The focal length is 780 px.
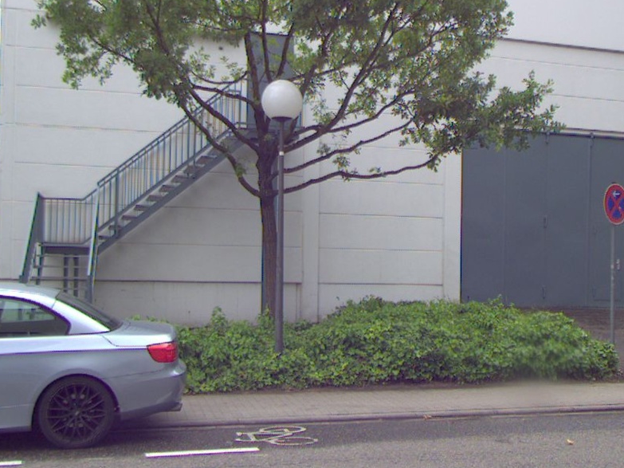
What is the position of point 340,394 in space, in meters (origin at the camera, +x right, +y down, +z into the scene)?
(0.35, 1.86, 9.43)

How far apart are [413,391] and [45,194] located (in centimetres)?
963

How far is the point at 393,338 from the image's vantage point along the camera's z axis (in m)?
10.8

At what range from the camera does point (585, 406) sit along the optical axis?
29.7 ft

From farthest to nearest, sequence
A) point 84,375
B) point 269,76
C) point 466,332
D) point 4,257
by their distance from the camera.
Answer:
point 4,257 > point 466,332 > point 269,76 > point 84,375

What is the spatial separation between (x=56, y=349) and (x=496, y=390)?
5.48 meters

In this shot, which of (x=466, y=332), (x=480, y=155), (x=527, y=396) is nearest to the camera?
(x=527, y=396)

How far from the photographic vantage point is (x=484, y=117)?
13149 mm

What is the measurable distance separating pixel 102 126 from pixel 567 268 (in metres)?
11.4

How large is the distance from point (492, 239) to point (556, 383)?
8617mm

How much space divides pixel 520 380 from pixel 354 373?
7.69 ft

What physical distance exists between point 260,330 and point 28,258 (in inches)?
205

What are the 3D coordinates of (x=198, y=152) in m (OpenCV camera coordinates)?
(-2.29, -1.58, 16.12)

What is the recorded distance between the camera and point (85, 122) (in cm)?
1632

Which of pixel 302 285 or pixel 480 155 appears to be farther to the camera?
pixel 480 155

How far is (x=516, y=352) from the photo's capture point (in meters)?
11.0

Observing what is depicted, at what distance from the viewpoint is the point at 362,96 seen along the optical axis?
14905 mm

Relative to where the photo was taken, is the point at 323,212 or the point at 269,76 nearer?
the point at 269,76

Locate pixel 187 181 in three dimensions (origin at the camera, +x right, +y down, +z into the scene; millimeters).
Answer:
(-2642, -1073, 16810)

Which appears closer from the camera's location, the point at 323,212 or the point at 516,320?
the point at 516,320

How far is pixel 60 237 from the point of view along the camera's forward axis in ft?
52.5

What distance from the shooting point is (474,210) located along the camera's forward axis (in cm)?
1862

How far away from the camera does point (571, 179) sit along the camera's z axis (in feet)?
63.2
